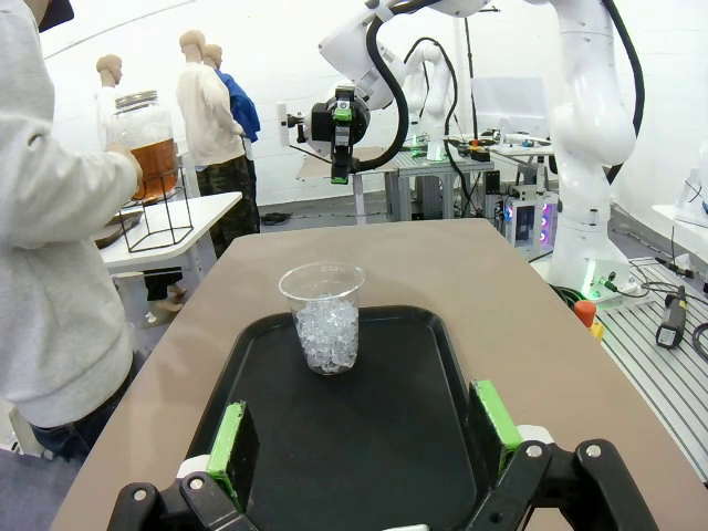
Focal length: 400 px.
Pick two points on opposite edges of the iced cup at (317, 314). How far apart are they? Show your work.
Actual size ≈ 12.2 cm
Opposite edges: (312, 370), (323, 262)
Size in pixels = √((323 - 312)² + (370 - 262)²) = 109 px
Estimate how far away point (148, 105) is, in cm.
79.8
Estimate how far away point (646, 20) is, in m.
1.924
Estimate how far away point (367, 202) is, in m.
3.712
